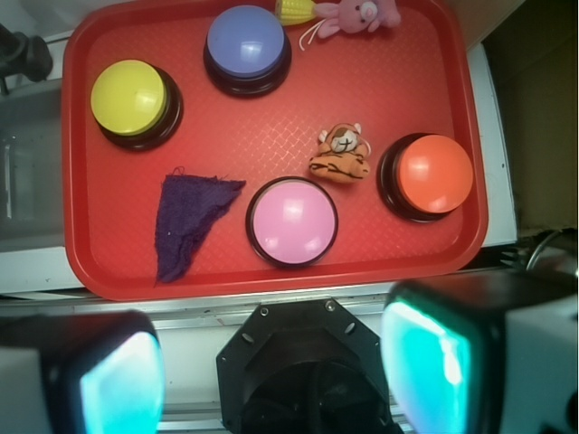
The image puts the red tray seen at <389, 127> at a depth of 29.6 cm.
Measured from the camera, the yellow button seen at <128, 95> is 26.2 cm away.
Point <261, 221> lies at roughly 26.1 cm from the camera.
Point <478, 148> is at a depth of 28.6 cm.
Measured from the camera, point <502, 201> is 30.1 cm away.
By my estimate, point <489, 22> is 27.6 cm from the camera.
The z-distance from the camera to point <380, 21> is 27.7 cm.
